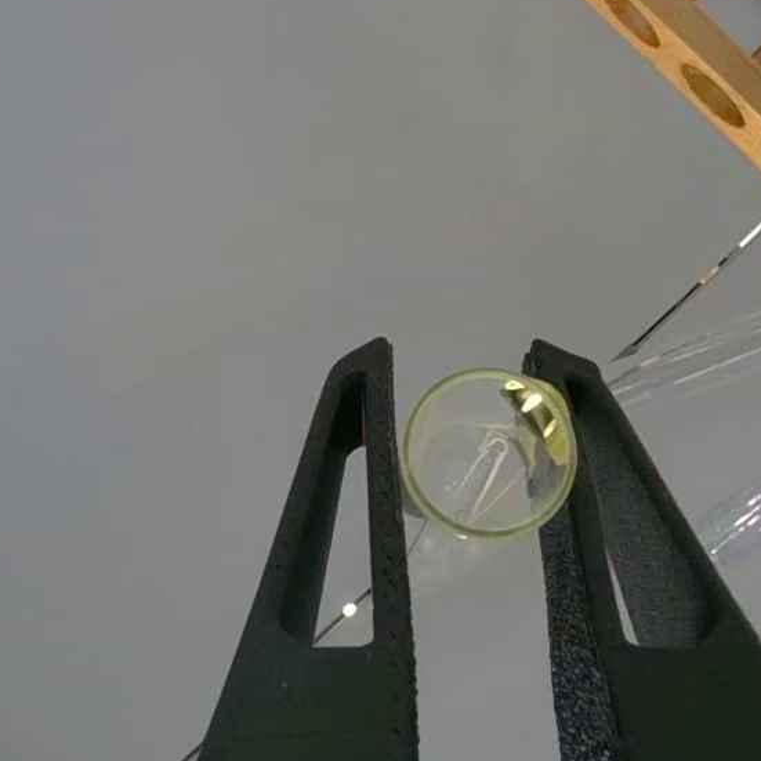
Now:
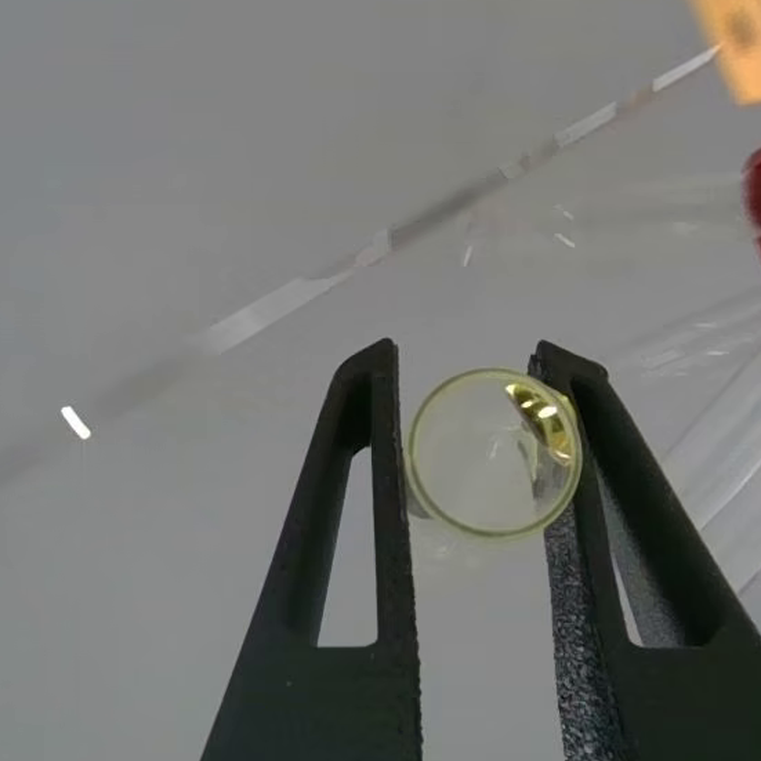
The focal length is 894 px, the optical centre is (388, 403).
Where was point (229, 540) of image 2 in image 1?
[473, 721]
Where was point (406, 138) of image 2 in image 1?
[552, 309]
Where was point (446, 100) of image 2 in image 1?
[581, 265]
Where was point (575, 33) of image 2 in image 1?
[687, 174]
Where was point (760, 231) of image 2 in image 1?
out of view
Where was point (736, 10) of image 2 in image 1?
out of view
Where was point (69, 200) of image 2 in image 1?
[273, 434]
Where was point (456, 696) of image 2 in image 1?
out of view
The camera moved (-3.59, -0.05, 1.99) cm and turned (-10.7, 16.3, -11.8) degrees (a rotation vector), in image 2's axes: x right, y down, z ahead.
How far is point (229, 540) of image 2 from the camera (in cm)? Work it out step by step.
Same point in image 1: (473, 721)
Lens distortion: small
Without the rotation = (473, 721) rotated by (10.7, -16.3, 11.8) degrees = (171, 532)
Parallax in x = 171 - 229 = -58 px
Pixels from centre = 171 - 388 = -217 px
Depth = (focal length × move right - pixels from centre × move ahead) / parallax = (894 × (-3.59) - (-217) × 1.99) / (-58) = (-3209.46 - (-431.83)) / (-58) = -2777.63 / (-58) = 47.9 cm
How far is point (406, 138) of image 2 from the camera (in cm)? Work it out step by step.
Same point in image 1: (552, 309)
Lens distortion: small
Without the rotation = (552, 309) rotated by (10.7, -16.3, 11.8) degrees = (332, 148)
Parallax in x = 332 - 406 = -74 px
Pixels from centre = 332 - 388 = -56 px
Depth = (focal length × move right - pixels from centre × move ahead) / parallax = (894 × (-3.59) - (-56) × 1.99) / (-74) = (-3209.46 - (-111.44)) / (-74) = -3098.02 / (-74) = 41.9 cm
